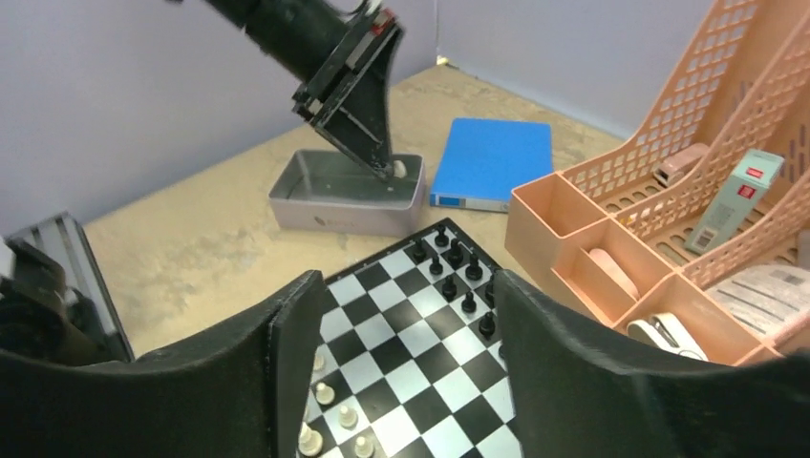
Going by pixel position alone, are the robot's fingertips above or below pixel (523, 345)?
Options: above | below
above
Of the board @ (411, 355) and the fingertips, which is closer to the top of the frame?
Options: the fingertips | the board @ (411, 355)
the fingertips
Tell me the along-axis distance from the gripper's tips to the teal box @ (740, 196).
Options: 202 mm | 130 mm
202 mm
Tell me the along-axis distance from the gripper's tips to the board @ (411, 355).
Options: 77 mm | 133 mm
77 mm
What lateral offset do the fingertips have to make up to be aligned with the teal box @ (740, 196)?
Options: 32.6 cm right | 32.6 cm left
32.6 cm right
